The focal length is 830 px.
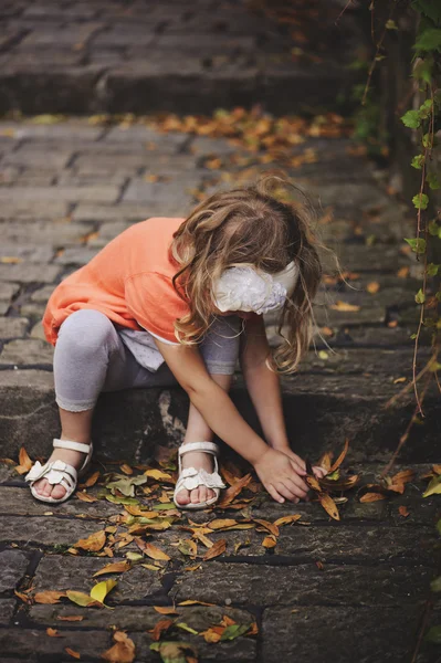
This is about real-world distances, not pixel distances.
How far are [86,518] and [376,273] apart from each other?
5.98ft

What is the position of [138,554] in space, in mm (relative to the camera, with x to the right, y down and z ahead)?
(-219, 597, 2227)

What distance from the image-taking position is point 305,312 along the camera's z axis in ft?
8.27

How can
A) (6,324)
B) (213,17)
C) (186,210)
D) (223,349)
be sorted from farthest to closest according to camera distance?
(213,17) → (186,210) → (6,324) → (223,349)

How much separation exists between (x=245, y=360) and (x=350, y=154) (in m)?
3.09

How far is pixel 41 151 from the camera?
17.4ft

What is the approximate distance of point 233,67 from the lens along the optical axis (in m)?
6.27

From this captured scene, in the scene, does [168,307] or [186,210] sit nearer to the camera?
[168,307]

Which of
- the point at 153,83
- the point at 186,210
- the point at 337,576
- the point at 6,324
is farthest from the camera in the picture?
the point at 153,83

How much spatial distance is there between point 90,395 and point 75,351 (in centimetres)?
15

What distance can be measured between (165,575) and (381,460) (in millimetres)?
906

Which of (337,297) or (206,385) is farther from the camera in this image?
(337,297)

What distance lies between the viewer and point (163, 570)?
7.09 ft

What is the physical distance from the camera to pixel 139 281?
2.45m

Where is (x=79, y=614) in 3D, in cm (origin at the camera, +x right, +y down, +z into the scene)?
(-34, 67, 198)

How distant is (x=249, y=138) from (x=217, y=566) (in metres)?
3.90

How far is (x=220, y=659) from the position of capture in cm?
185

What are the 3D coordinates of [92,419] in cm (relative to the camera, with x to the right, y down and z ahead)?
(-41, 28, 268)

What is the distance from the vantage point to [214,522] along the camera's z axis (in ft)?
7.77

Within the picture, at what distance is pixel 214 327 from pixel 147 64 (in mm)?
4317

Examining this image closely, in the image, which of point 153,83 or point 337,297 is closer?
point 337,297

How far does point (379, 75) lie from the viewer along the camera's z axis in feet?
17.2

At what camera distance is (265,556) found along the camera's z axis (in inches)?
87.3
